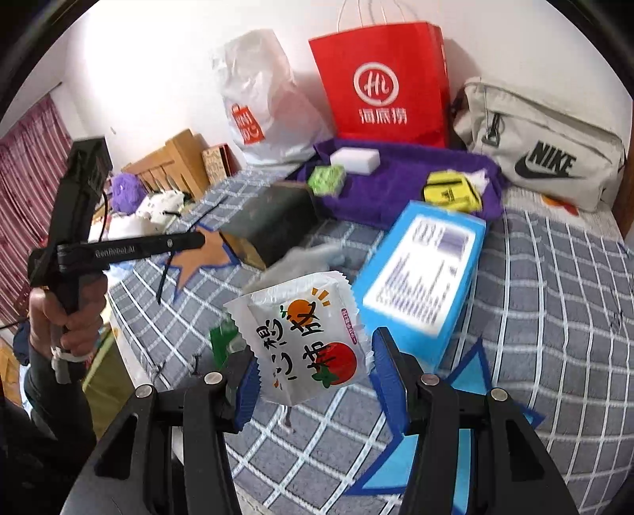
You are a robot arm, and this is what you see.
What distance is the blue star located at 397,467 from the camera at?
137 millimetres.
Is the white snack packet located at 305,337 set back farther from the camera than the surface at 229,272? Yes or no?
No.
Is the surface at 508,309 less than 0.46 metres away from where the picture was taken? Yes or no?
Yes.
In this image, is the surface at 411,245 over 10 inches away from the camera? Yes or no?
No.
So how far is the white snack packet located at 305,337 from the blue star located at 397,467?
144 millimetres.
